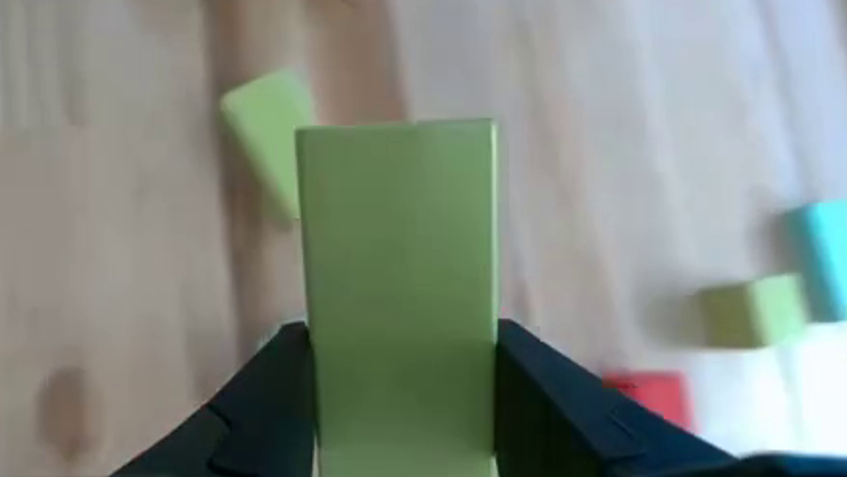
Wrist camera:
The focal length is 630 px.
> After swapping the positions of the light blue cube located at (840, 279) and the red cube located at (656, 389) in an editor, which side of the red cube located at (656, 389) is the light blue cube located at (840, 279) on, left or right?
Left.
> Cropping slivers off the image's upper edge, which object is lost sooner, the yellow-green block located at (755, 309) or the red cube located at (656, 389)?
The yellow-green block.
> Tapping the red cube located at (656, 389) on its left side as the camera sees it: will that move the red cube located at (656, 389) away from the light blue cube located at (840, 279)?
No.
